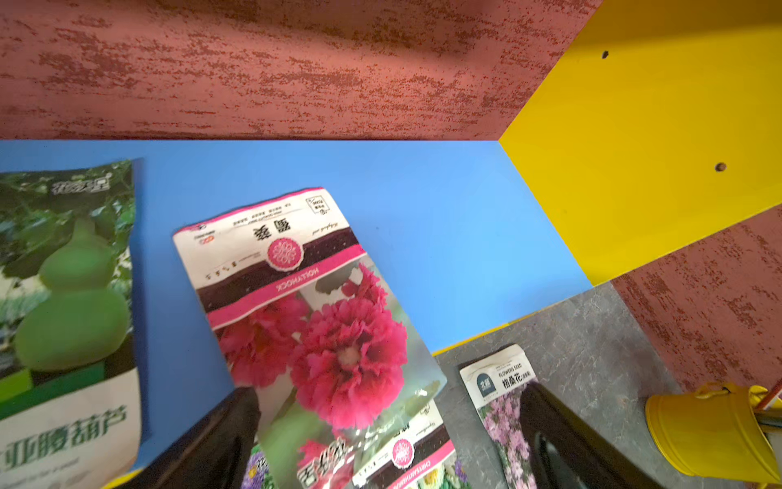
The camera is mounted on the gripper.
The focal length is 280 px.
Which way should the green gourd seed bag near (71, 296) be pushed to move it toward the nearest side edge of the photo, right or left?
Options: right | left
left
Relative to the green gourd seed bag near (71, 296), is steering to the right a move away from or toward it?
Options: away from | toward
away from
